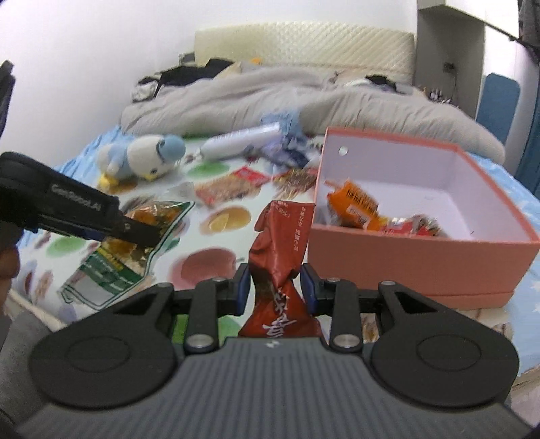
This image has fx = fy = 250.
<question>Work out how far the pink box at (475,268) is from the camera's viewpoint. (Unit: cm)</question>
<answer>Around 20.4cm.</answer>
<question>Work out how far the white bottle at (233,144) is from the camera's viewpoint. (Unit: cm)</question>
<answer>Around 63.2cm.</answer>
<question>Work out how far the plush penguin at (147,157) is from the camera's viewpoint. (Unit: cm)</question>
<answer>Around 53.2cm.</answer>
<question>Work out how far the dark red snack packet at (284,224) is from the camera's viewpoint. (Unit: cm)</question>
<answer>Around 14.6cm.</answer>
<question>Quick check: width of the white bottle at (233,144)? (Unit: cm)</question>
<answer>Around 6.6cm.</answer>
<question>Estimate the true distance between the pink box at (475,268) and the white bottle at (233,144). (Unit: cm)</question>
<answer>Around 58.7cm.</answer>
